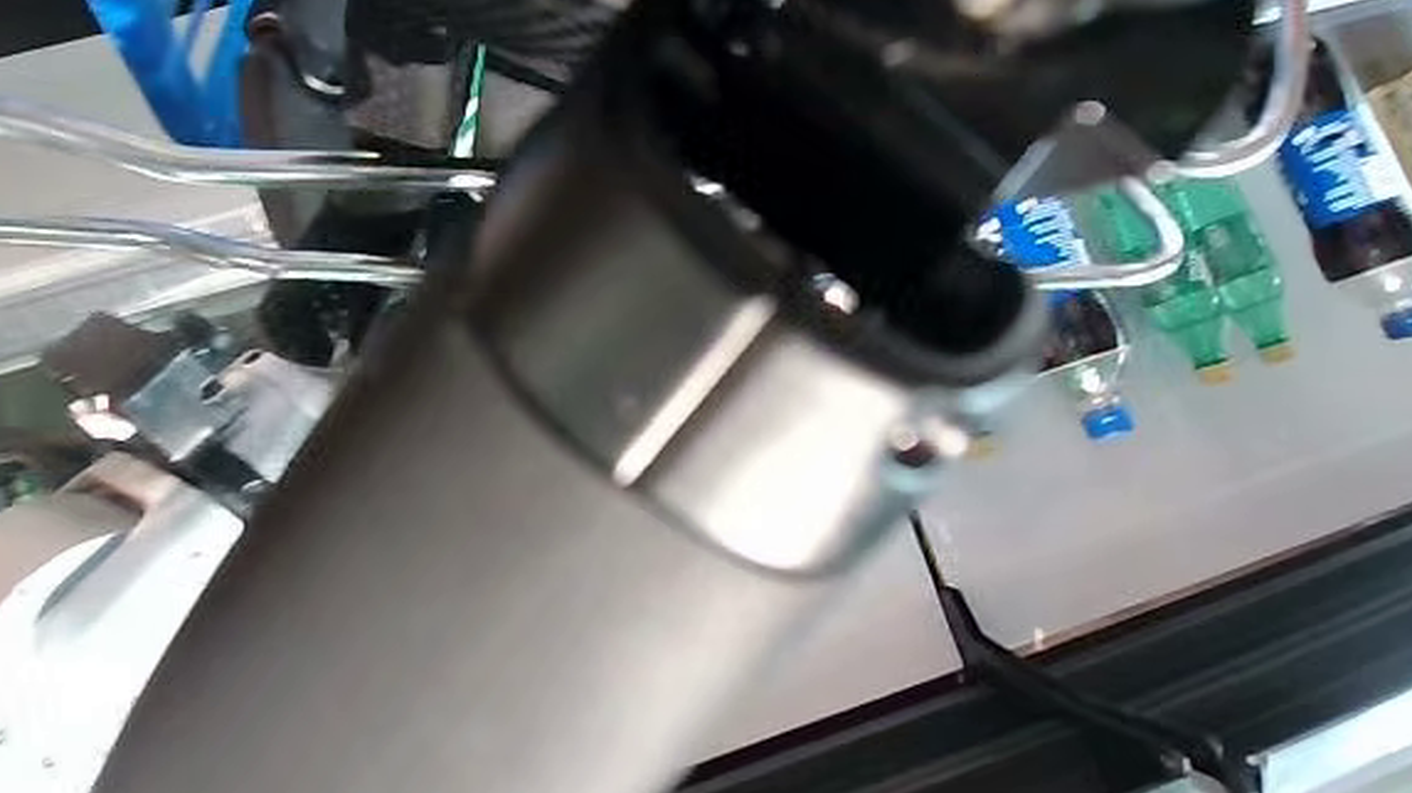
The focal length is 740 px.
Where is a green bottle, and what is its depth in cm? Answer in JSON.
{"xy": [1216, 220], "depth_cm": 65.3}
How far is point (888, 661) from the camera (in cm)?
63.3
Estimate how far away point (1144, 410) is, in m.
0.685
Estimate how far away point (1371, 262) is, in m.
0.499
